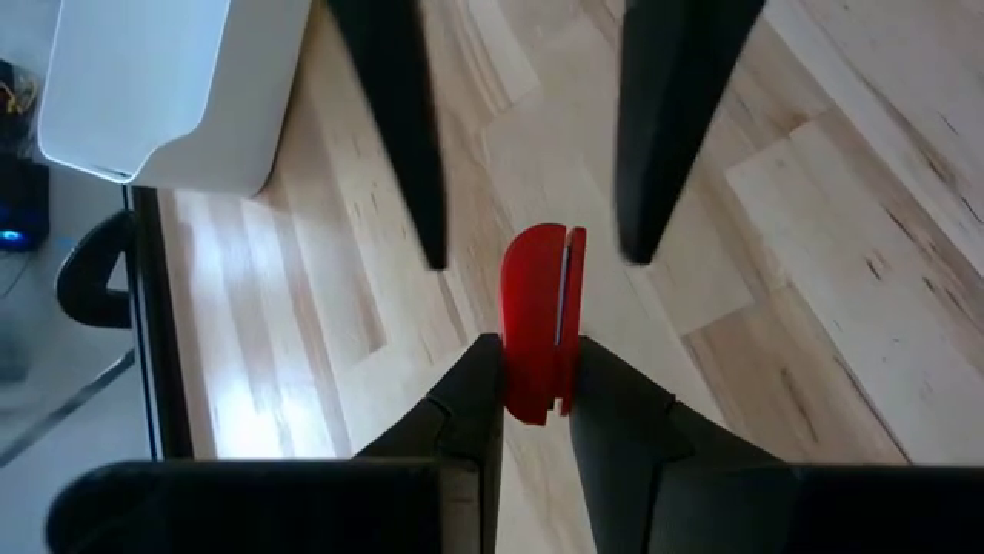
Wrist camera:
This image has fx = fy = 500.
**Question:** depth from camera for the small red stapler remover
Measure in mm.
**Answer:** 95 mm.

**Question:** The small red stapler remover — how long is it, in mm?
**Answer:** 40 mm.

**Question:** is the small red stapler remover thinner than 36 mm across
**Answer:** Yes.

